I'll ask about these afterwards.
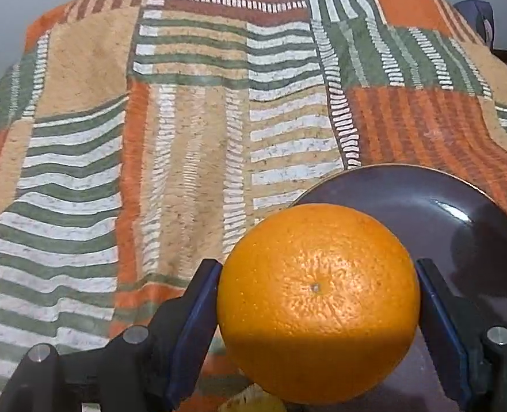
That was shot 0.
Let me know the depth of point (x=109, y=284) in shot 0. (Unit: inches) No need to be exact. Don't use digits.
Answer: Nine inches.
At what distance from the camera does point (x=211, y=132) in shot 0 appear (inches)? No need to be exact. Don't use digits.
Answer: Twelve inches.
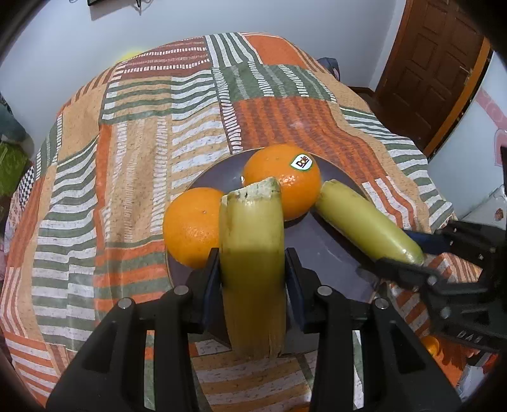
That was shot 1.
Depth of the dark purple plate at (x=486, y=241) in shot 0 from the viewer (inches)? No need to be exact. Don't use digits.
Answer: Eight inches.
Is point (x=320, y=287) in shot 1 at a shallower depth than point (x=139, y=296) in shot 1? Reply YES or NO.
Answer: YES.
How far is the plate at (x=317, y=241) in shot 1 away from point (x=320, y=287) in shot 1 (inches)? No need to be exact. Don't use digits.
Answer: Four inches.
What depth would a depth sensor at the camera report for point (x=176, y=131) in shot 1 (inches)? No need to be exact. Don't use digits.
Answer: Ten inches.
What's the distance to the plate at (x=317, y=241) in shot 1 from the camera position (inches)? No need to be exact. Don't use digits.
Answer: Seven inches.
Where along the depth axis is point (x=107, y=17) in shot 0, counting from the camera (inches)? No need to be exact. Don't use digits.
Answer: Thirteen inches.
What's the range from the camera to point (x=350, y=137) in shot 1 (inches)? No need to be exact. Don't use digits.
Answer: Ten inches.
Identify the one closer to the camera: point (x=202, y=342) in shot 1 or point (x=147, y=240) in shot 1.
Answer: Point (x=202, y=342) in shot 1.
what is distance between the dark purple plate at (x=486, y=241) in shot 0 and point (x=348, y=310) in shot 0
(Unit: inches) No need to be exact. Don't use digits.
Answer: Seven inches.
